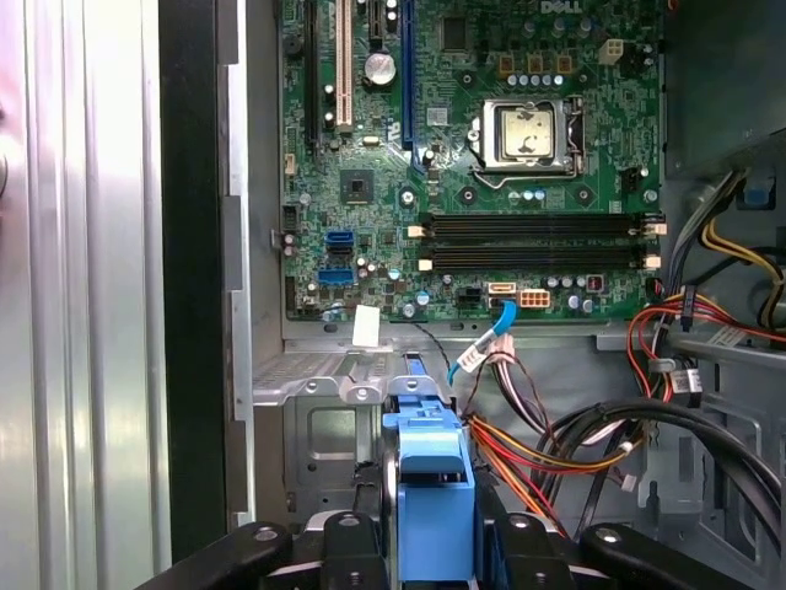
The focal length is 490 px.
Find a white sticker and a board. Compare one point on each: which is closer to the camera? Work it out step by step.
White sticker: at (366, 316), depth ≈ 26.7 cm
Board: at (473, 46), depth ≈ 31.4 cm
Depths: 26.7 < 31.4
Closer to the camera: white sticker
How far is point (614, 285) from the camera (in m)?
0.32
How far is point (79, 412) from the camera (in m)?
0.33
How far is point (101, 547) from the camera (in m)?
0.34
